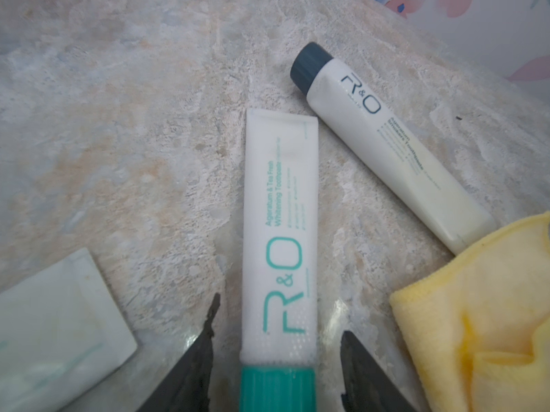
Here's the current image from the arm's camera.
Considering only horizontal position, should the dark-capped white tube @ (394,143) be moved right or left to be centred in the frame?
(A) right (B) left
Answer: B
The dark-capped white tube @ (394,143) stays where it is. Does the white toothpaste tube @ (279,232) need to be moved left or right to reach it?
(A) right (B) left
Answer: A
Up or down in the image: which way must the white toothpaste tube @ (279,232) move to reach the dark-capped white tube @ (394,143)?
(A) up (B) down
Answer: A
